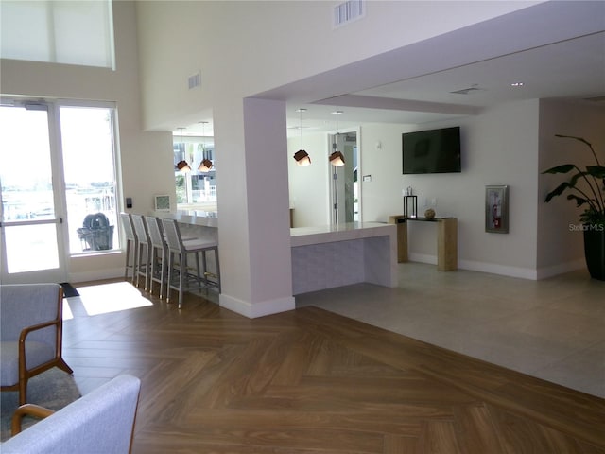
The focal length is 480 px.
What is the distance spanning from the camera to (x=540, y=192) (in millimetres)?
6480

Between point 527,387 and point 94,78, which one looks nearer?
point 527,387

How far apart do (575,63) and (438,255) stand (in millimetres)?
3522

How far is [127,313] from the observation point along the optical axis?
5355 mm

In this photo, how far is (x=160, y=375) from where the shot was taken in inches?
142

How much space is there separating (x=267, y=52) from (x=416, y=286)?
3.55 m

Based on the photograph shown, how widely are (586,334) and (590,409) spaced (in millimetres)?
1537

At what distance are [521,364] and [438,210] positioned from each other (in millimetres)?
4396

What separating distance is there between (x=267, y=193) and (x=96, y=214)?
379cm

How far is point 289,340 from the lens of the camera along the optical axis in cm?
428

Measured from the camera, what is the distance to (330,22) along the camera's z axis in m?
3.63

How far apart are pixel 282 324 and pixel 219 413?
1.78 meters

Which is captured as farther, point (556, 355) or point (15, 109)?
point (15, 109)

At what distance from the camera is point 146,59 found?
7.23 m

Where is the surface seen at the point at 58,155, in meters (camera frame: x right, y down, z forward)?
(-3.64, -1.06, 7.12)

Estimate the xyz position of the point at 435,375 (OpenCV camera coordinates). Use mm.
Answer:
(965, 1075, 3471)

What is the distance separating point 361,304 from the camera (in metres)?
5.46

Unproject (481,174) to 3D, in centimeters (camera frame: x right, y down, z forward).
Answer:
(266, -78, 709)

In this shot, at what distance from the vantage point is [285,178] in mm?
5145

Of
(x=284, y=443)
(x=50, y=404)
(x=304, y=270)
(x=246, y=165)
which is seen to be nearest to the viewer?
(x=284, y=443)

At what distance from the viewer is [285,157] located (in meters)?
5.13

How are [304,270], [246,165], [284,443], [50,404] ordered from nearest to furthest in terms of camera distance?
[284,443]
[50,404]
[246,165]
[304,270]

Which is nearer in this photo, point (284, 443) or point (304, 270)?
point (284, 443)
